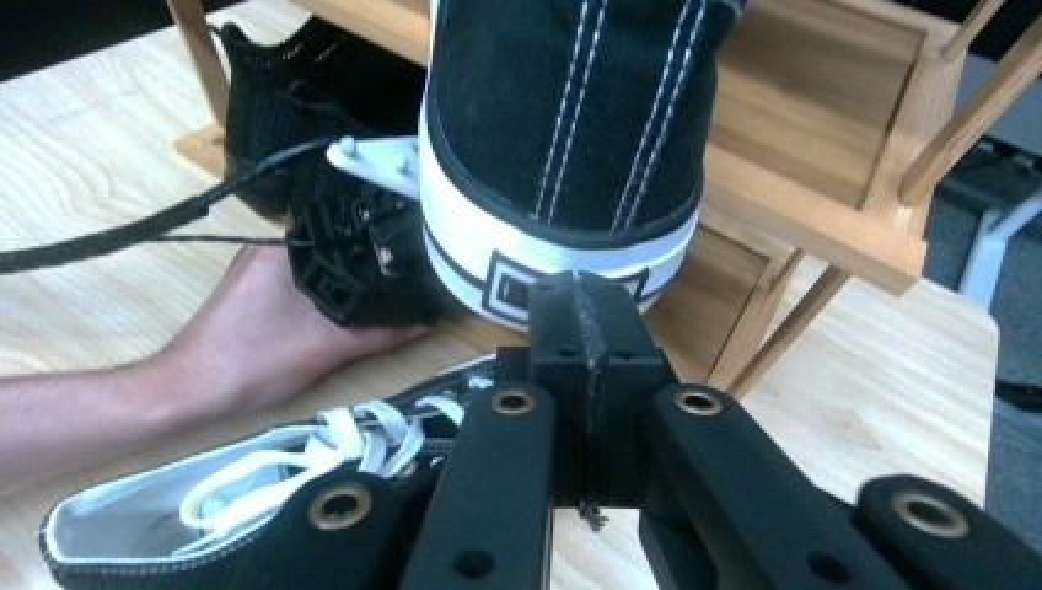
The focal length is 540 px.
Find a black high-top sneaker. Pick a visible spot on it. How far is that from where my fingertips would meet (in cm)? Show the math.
Where the fingertips would meet: pixel (562, 325), depth ≈ 11.2 cm
Black high-top sneaker: pixel (568, 94), depth ≈ 13.0 cm
Forward = object depth - fingertip depth = 13.0 - 11.2 = 1.8 cm
Right of the fingertips ≈ 0.3 cm
Down from the fingertips ≈ -5.5 cm
Straight-line distance = √(forward² + right² + down²) = √(1.8² + 0.3² + (-5.5)²) = 5.8 cm
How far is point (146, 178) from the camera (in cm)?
41.4
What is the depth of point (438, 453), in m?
0.244
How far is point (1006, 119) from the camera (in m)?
1.315
